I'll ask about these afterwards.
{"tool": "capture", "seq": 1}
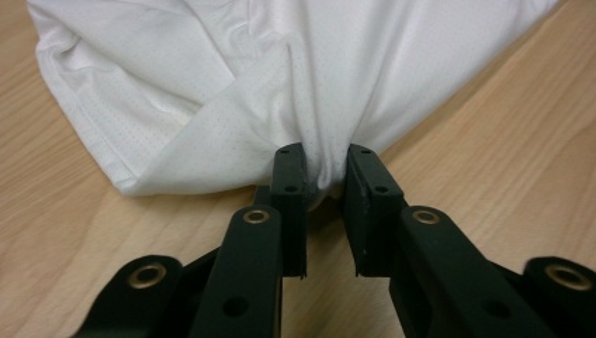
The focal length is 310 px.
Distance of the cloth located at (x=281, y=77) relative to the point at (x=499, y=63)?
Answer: That's roughly 4.0 inches.
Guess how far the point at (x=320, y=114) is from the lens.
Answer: It's about 3.9 inches away.
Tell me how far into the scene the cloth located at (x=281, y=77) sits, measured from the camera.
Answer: Roughly 4.3 inches from the viewpoint.
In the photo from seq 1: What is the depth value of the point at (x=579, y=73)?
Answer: Somewhere near 5.3 inches.
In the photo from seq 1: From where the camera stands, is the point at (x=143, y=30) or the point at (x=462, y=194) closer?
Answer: The point at (x=462, y=194) sits closer.
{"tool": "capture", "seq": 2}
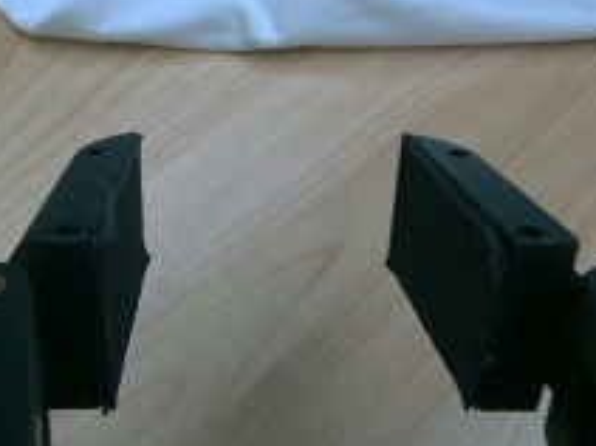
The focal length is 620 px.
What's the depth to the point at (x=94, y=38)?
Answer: About 7.4 inches.
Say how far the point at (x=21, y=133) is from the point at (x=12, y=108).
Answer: I'd say 0.4 inches.
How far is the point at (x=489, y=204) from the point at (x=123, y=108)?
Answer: Close to 4.8 inches.
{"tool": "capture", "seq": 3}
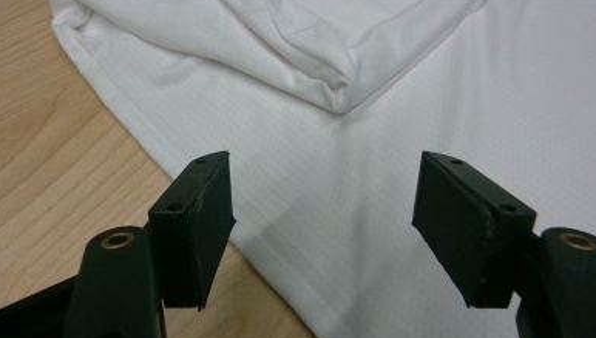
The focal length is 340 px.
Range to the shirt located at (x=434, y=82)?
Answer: 6.2 inches from the camera.
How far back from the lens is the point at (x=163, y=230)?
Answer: It's roughly 2.8 inches from the lens.
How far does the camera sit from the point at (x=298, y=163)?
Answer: The point at (x=298, y=163) sits about 5.3 inches away.
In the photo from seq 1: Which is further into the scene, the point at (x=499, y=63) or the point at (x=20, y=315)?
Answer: The point at (x=499, y=63) is further.
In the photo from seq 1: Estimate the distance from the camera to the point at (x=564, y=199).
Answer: It's roughly 4.3 inches from the lens.
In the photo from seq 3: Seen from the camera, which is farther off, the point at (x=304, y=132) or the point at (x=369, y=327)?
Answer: Farther: the point at (x=304, y=132)
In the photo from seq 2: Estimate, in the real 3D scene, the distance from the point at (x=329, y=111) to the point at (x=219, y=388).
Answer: Approximately 3.4 inches.
